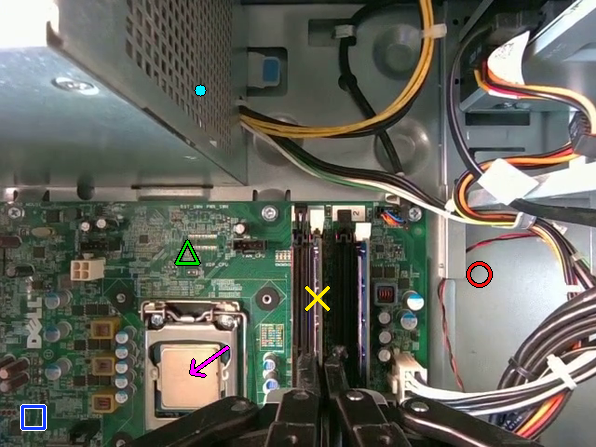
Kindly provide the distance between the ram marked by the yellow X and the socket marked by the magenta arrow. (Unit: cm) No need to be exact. 7
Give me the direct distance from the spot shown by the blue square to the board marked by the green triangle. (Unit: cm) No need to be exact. 12
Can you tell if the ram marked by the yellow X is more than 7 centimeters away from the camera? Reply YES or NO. YES
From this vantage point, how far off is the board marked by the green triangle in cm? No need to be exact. 19
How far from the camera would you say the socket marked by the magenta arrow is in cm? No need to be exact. 18
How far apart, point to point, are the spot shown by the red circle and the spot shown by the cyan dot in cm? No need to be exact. 17
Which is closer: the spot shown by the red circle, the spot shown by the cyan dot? spot shown by the cyan dot
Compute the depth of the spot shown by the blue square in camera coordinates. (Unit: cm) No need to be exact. 19
